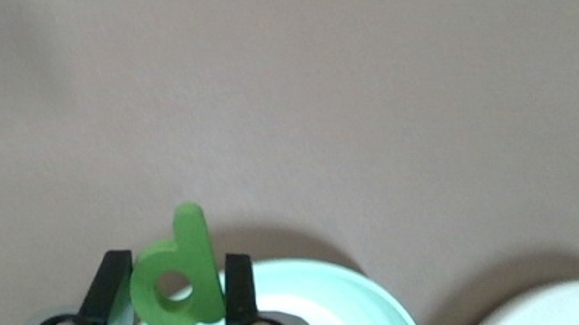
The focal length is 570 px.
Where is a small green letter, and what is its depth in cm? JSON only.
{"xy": [187, 256], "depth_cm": 13.8}
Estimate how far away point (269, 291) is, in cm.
29.3
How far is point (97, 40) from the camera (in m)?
0.271
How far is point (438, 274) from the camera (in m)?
0.338
